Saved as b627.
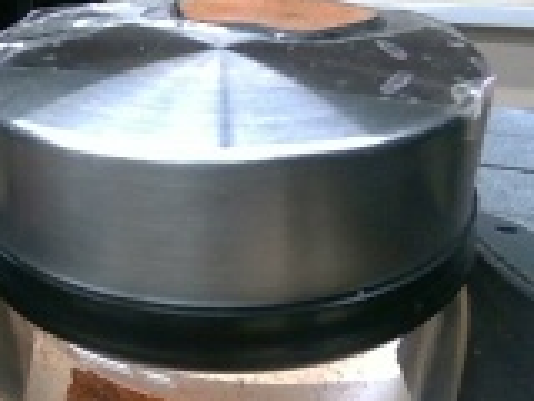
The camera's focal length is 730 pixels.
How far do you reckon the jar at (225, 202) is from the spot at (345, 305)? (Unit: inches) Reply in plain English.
About 0.6 inches, straight-line.
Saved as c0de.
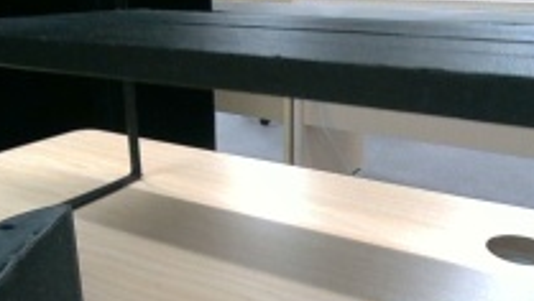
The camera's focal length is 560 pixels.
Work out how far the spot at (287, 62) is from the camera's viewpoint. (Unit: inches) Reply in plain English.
Looks like 7.1 inches.
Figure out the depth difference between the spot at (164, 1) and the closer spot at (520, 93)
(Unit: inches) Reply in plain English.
Around 54.2 inches, I think.
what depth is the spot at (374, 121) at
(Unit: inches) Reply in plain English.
The camera is 63.1 inches from the spot at (374, 121).
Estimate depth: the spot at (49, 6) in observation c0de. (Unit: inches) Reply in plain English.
I'd estimate 55.4 inches.
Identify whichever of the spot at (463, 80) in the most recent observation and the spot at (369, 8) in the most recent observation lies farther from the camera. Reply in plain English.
The spot at (369, 8) in the most recent observation is deeper.
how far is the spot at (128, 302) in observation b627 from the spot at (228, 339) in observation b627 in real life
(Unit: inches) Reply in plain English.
Estimated: 0.4 inches.
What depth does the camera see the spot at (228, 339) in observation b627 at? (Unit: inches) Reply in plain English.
I'd say 2.6 inches.
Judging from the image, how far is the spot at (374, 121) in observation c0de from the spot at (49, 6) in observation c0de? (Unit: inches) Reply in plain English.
Close to 35.7 inches.
